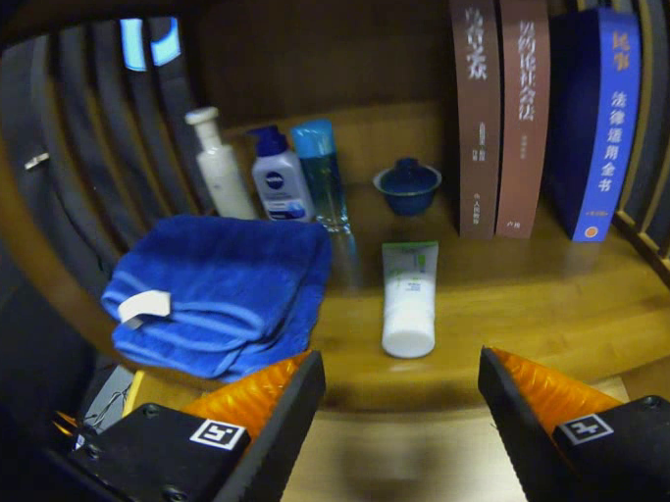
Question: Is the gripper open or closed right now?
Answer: It's open.

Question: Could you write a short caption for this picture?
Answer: A robot gripper reaches toward a wooden shelf holding toiletries, a towel, a small lidded bowl and some books.

Question: the white tube at pixel column 409, row 299 vs the slim white pump bottle at pixel column 218, row 162, which is further away
Answer: the slim white pump bottle

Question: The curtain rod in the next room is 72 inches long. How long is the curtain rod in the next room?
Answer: The curtain rod in the next room is 72 inches long.

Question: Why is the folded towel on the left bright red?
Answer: The folded towel is actually blue, not red.

Question: If I'm looking through this camera, how far away is the small dark blue cup at pixel column 407, row 186?
Answer: 333 millimeters

